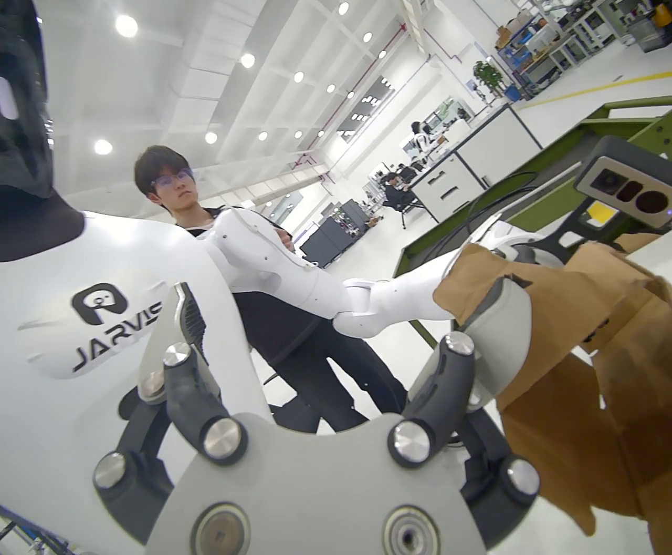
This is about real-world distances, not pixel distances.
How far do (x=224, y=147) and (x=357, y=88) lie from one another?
3.604m

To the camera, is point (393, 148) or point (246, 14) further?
point (393, 148)

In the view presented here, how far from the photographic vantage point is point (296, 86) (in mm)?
4969

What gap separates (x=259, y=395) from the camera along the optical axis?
0.302 m

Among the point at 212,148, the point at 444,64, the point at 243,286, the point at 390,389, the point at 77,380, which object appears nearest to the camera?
the point at 77,380

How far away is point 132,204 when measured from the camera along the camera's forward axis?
393.3 centimetres

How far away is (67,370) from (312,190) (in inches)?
233.99

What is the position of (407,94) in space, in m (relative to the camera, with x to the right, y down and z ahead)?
(1.849, -3.933, 5.582)

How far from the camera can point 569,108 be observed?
9.149 ft

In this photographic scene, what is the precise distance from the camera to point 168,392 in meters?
0.069

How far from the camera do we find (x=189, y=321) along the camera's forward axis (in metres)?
0.098

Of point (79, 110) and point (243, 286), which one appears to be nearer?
point (243, 286)

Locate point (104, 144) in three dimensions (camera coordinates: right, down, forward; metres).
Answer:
(-3.086, -1.696, 3.330)

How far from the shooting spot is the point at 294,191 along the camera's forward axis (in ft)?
19.190

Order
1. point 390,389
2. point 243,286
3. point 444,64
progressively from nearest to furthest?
point 243,286, point 390,389, point 444,64

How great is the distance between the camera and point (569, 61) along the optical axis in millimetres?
3869

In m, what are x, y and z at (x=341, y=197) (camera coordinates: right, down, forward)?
(0.325, -1.565, 5.686)

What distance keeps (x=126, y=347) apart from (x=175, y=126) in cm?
474.3

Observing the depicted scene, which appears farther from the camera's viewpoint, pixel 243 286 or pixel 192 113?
pixel 192 113

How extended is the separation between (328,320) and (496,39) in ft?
21.243

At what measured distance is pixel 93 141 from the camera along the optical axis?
3.210 meters

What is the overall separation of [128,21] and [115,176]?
2.124 meters

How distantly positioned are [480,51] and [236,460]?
7393mm
